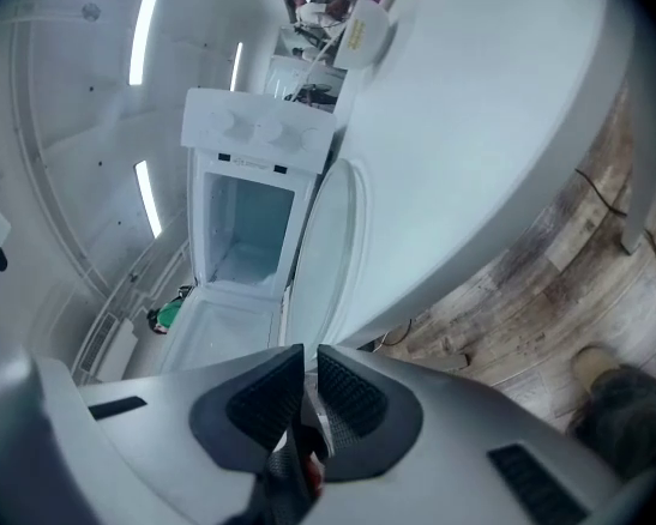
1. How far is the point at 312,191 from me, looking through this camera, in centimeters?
I'd say 32.1 cm.
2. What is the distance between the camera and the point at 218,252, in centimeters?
Its depth is about 48.0 cm.
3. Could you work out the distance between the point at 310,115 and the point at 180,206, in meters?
5.004 m or so.
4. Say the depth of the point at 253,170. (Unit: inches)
That's 11.2 in.
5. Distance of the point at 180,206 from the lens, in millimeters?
It's about 3530 mm away.
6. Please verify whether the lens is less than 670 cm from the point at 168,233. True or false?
True
